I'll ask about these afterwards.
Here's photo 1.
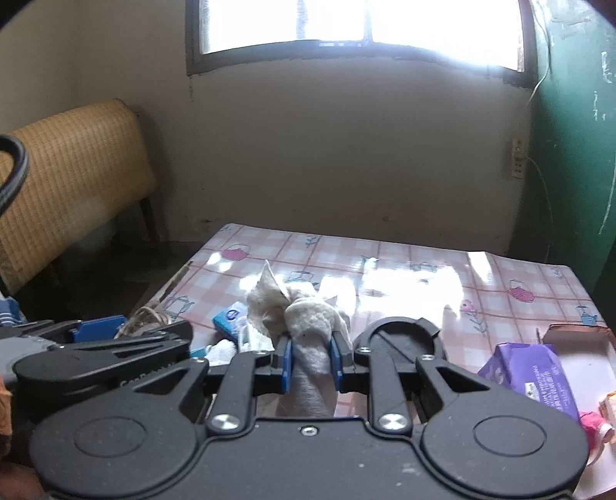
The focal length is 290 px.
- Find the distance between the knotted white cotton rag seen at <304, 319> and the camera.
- about 126 millimetres
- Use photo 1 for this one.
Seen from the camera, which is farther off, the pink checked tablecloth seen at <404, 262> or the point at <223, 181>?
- the point at <223, 181>
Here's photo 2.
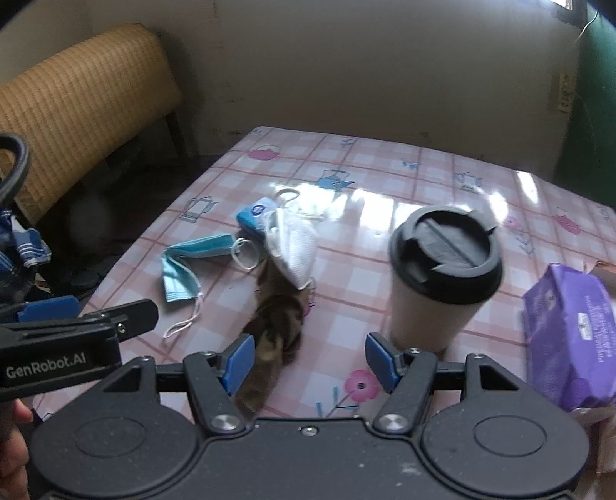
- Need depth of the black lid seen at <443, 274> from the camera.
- about 150 millimetres
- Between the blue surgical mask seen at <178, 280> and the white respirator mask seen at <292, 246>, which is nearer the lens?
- the white respirator mask
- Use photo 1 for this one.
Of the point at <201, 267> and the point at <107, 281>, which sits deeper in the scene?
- the point at <107, 281>
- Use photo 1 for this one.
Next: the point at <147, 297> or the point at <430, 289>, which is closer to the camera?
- the point at <430, 289>
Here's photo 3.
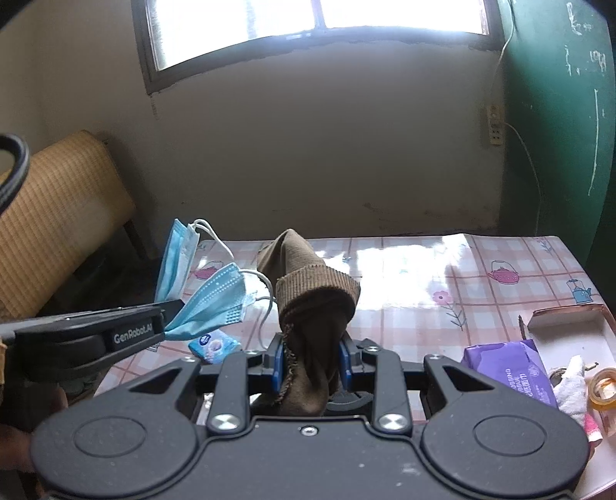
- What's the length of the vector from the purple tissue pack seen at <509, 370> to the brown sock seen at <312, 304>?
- about 227 millimetres
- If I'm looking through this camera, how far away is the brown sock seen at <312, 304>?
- about 117 millimetres
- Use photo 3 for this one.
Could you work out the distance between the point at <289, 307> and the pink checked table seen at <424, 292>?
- about 351 millimetres
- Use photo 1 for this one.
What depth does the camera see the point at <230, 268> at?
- about 499 millimetres
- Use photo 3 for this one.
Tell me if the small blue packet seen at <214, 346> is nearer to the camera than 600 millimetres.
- yes
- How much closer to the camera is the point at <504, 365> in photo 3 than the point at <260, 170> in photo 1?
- 824 millimetres
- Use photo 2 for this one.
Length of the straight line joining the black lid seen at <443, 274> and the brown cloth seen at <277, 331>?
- about 140 millimetres
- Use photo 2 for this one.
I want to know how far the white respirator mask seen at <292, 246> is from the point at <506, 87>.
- about 1009 millimetres
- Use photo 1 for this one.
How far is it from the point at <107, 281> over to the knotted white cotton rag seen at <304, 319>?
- about 1359 millimetres
